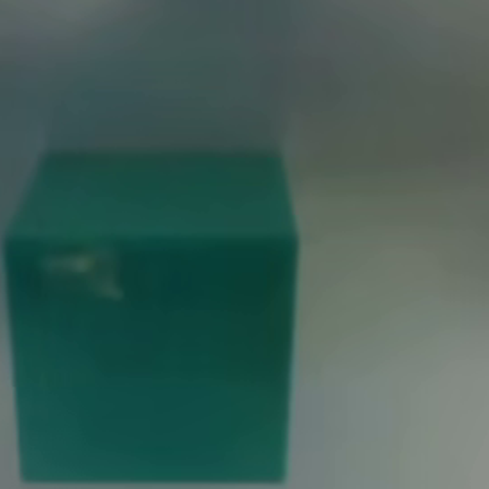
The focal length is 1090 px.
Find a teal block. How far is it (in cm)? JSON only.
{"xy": [151, 264], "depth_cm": 13.4}
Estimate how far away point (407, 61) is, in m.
0.147
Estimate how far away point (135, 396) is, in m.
0.141
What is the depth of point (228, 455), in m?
0.145
